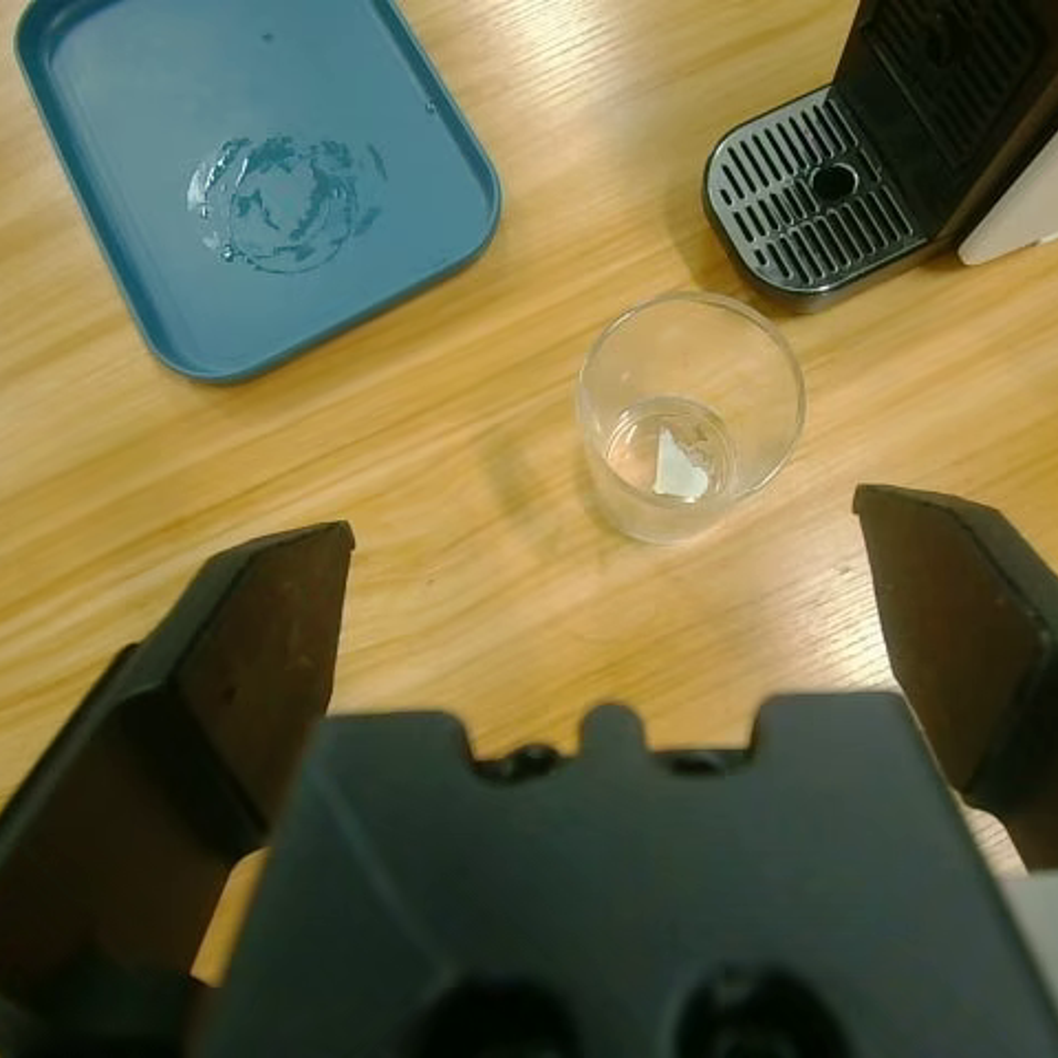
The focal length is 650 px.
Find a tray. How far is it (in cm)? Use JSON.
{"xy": [272, 159], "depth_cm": 30.2}
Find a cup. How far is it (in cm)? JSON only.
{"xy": [688, 397], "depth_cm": 28.5}
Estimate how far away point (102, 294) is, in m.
0.294
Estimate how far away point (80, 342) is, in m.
0.291
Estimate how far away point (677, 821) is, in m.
0.048
